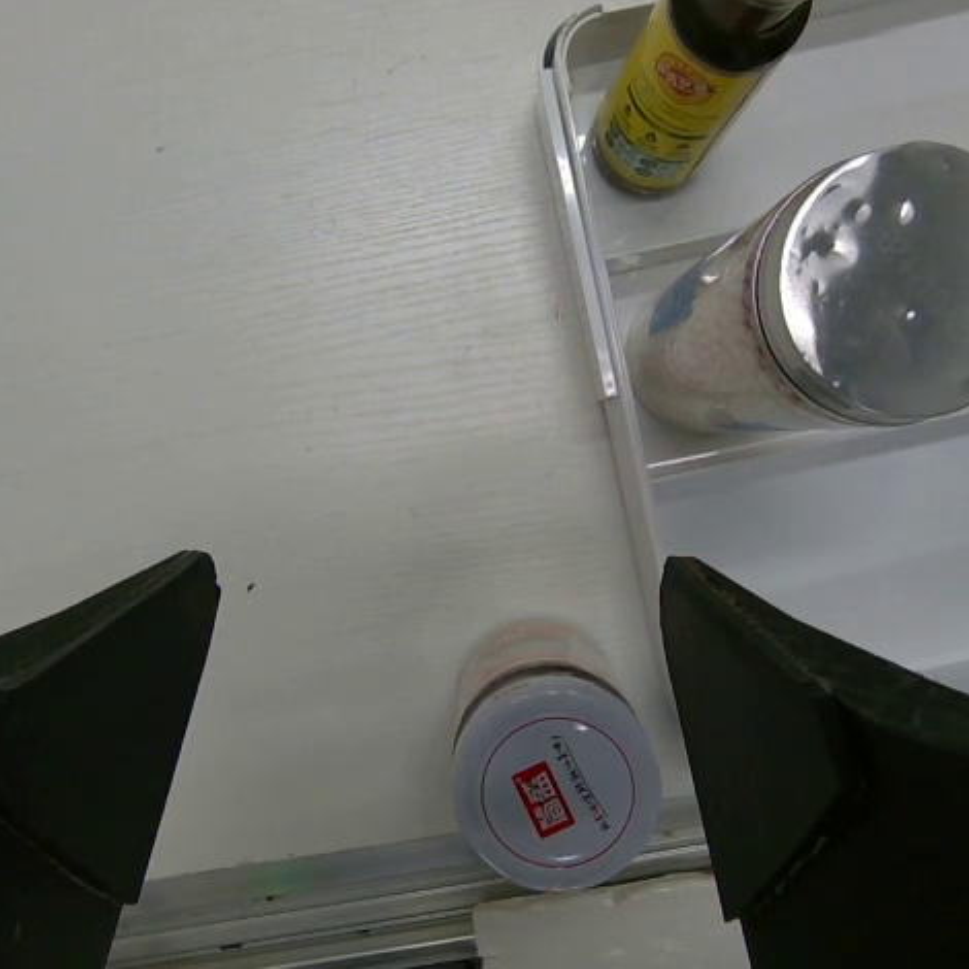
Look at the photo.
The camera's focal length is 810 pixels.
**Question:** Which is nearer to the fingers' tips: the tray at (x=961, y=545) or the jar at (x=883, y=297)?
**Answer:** The jar is the nearer one.

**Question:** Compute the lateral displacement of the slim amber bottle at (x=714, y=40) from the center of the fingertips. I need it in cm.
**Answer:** Looks like 6.8 centimetres right.

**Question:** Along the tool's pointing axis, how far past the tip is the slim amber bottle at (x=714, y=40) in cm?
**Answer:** The slim amber bottle at (x=714, y=40): 13.2 centimetres.

